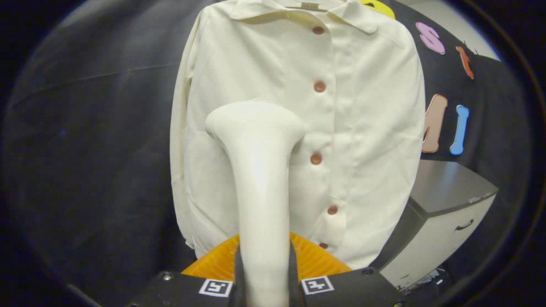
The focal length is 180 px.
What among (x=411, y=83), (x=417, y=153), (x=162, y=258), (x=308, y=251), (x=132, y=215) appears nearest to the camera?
(x=308, y=251)

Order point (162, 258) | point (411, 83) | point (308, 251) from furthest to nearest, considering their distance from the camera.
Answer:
1. point (162, 258)
2. point (411, 83)
3. point (308, 251)

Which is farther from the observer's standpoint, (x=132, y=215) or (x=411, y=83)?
(x=132, y=215)

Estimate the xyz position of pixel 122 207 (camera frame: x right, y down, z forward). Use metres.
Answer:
(-0.327, 0.131, 0.270)

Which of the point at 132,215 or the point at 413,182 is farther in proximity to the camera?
the point at 132,215

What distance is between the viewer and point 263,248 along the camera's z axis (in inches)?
3.87

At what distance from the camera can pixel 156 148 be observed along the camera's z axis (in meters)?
0.33

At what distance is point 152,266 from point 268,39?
2.029ft

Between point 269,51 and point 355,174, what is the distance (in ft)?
0.69

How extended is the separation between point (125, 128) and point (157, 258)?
1.255ft

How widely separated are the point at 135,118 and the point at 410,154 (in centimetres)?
49.9

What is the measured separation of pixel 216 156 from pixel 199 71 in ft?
0.45

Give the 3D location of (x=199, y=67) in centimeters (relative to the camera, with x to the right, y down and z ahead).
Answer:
(-9.9, -13.7, 20.7)

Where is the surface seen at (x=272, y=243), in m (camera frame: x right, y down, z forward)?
(0.000, 0.065, 0.101)

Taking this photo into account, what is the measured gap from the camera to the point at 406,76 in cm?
18.0

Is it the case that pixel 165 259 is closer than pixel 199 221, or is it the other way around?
pixel 199 221

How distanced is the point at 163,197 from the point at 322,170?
13.88 inches

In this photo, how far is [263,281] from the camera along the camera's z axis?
8.5 centimetres

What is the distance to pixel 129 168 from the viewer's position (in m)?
0.29

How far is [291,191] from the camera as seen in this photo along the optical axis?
0.726ft

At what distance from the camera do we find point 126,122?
27.6 centimetres

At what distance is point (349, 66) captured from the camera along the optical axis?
0.19 meters

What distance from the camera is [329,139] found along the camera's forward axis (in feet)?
0.68
